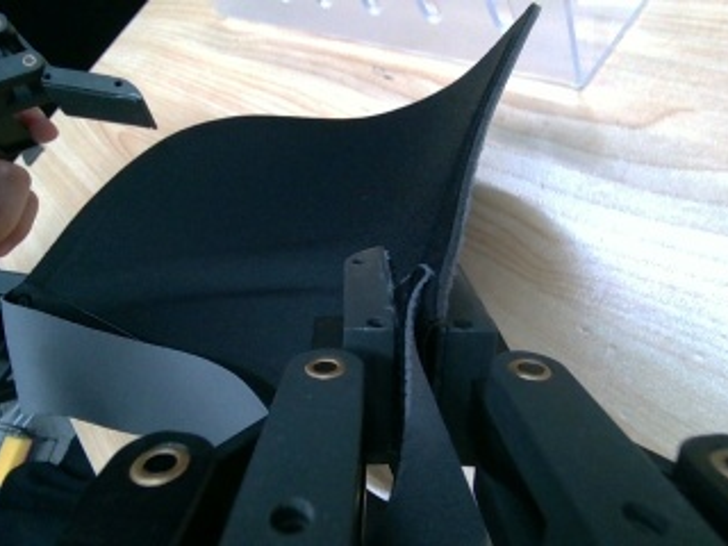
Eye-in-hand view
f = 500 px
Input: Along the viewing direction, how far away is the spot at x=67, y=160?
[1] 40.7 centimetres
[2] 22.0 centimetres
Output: 1
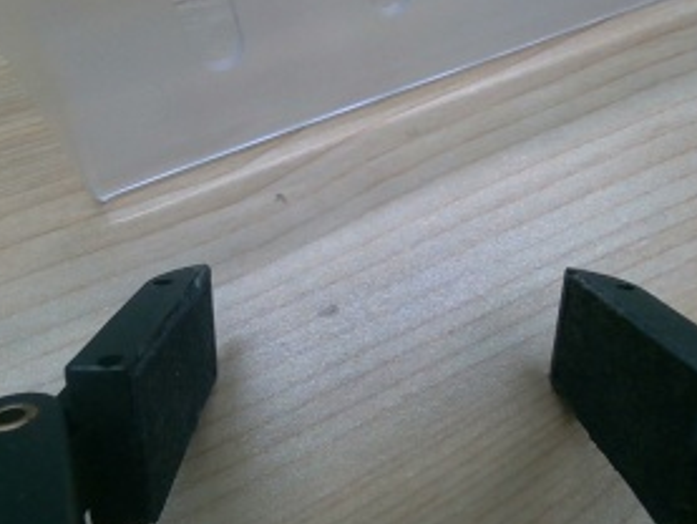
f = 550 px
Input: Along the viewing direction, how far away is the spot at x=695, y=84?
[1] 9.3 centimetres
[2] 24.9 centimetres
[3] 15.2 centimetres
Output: 3
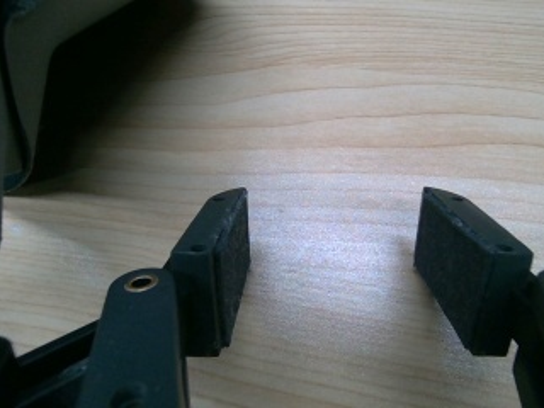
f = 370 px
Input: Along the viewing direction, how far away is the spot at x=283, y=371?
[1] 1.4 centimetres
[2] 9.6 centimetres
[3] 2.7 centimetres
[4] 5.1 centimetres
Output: 2
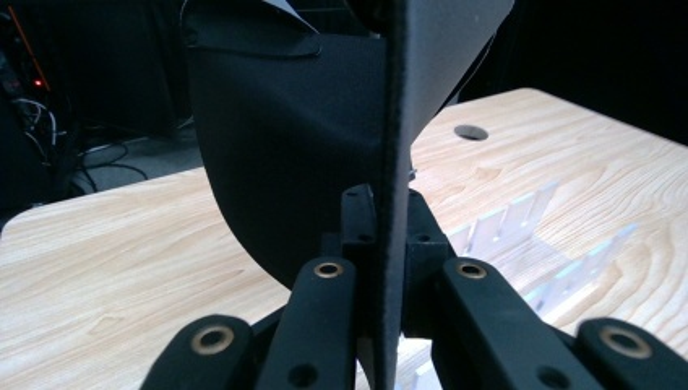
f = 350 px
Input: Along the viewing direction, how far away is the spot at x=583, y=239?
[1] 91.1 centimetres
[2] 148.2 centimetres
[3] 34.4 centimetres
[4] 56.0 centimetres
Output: 3
